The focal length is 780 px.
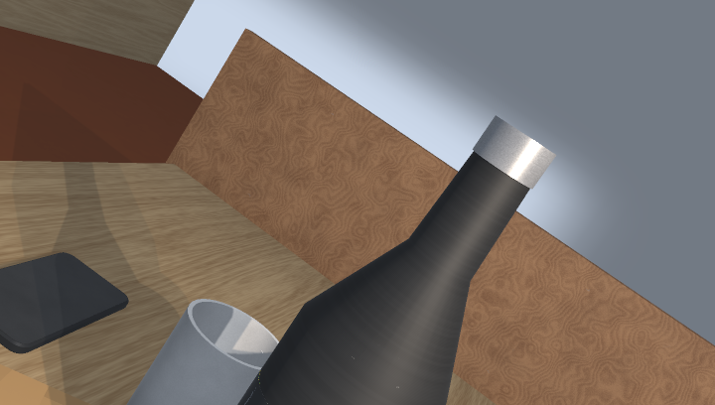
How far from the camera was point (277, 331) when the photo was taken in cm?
79.9

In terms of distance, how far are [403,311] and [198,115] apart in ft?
2.73

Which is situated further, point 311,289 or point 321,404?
point 311,289

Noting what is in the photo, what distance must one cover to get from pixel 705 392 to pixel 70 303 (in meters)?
0.73

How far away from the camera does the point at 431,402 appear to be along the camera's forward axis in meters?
0.32

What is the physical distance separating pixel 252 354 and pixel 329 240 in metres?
0.50

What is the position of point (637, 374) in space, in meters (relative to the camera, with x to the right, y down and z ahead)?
(0.339, 0.209, 0.949)

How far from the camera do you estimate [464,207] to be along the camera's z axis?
1.040ft

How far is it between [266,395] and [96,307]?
32.9cm

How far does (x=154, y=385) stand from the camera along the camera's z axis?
19.60 inches

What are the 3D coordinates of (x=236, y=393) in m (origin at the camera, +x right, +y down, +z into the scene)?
(-0.076, 0.120, 0.488)

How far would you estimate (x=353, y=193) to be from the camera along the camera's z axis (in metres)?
1.04

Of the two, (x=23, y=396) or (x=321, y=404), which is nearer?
(x=321, y=404)

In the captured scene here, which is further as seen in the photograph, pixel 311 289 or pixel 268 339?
pixel 311 289

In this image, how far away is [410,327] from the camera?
0.31 metres

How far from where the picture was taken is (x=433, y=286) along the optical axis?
318mm

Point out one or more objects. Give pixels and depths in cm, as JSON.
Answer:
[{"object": "phone", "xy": [35, 301], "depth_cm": 56.8}, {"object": "bottle", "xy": [393, 315], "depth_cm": 31.5}, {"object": "mug", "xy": [199, 373], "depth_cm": 48.3}]

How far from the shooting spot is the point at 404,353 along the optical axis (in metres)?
0.31
